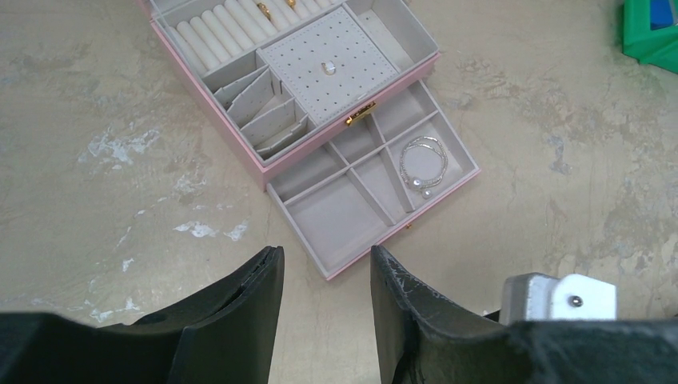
the depth at the spot at pixel [170, 55] (cm)? Just the number. -> 31.2
the depth at the spot at pixel [36, 86] (cm)? Just the number. -> 34.4
the depth at the spot at pixel [129, 312] (cm)? Just the number. -> 32.0
